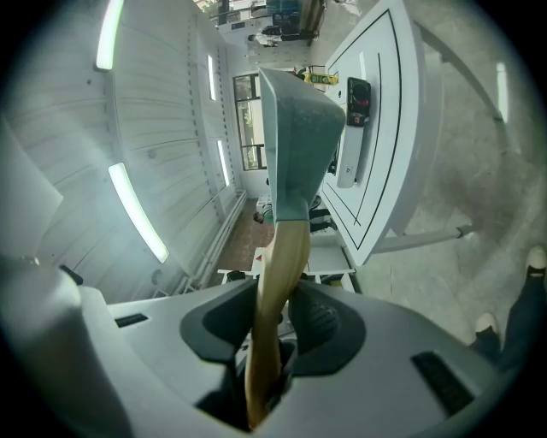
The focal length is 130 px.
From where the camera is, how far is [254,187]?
500.7cm

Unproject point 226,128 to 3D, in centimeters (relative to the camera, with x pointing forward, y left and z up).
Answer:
(389.3, 168.1, 315.5)

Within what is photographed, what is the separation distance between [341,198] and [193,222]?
9.181ft

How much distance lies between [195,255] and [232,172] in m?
3.44

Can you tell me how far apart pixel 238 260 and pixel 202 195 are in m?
1.75

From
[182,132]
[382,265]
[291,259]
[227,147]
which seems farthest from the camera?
[227,147]

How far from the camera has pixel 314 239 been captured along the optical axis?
2.47m

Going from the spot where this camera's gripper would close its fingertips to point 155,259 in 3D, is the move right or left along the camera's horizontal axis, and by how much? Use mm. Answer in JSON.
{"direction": "left", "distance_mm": 1393}

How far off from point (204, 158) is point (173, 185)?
1.23 meters

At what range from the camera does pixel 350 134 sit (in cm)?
29.7

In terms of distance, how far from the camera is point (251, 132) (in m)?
4.10

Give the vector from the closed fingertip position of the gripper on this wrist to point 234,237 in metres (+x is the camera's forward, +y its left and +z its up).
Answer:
(3.309, 1.055, -0.495)

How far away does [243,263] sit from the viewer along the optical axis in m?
2.67

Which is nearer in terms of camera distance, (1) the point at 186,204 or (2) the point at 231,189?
(1) the point at 186,204

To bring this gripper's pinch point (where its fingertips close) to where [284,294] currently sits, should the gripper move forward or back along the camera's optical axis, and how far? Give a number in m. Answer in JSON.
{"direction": "back", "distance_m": 0.026}

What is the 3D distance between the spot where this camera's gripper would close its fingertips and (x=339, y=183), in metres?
0.40

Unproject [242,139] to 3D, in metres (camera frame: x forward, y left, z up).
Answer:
(4.245, 1.142, 2.854)

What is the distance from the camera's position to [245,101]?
3.47m

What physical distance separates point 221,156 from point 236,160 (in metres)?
1.68

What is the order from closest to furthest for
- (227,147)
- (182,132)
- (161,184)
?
(161,184)
(182,132)
(227,147)

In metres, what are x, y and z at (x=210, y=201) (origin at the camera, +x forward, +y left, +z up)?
(2.970, 1.544, 0.393)

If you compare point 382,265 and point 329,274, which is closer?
point 382,265

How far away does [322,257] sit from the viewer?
1.93 m

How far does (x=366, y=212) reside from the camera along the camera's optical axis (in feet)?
1.17

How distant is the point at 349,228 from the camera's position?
461mm

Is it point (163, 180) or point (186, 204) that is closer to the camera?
point (163, 180)

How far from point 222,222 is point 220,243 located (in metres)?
1.05
